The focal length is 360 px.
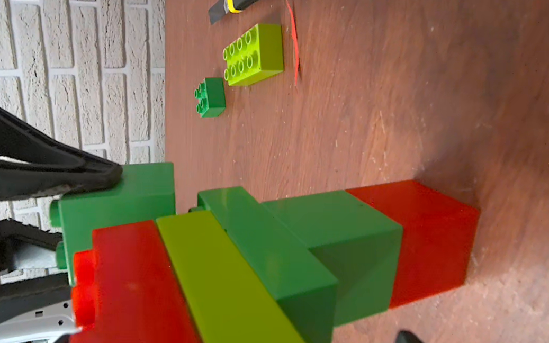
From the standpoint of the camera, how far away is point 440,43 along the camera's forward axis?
0.470 feet

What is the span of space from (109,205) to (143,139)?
0.620 meters

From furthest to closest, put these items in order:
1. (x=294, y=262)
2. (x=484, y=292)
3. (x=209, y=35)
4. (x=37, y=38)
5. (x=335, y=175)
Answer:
1. (x=37, y=38)
2. (x=209, y=35)
3. (x=335, y=175)
4. (x=484, y=292)
5. (x=294, y=262)

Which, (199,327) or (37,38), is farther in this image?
(37,38)

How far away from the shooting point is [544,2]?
0.113m

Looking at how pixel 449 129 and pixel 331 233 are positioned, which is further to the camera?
pixel 449 129

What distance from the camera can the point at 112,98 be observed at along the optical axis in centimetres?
65.6

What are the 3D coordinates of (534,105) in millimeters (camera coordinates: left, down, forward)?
(-80, -20, 119)

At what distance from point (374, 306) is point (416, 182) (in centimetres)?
5.7

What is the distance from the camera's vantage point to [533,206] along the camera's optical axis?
0.123m

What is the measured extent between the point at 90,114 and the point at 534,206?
0.691m

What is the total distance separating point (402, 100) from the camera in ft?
0.531

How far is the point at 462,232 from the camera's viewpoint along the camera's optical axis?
13.7 cm

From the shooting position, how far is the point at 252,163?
1.000 feet

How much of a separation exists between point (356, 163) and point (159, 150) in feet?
2.024

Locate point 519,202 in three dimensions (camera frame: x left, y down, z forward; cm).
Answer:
(-7.9, 0.9, 12.7)

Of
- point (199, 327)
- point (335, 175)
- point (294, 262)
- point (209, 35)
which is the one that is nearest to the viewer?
point (199, 327)

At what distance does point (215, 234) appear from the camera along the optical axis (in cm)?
10.2

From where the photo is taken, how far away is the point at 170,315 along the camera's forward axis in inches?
2.96

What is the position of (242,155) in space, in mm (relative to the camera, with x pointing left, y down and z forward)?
(31, -14, 323)

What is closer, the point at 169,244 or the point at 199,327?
the point at 199,327

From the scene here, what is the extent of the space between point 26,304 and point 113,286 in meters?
0.079

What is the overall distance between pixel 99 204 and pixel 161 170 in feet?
0.119
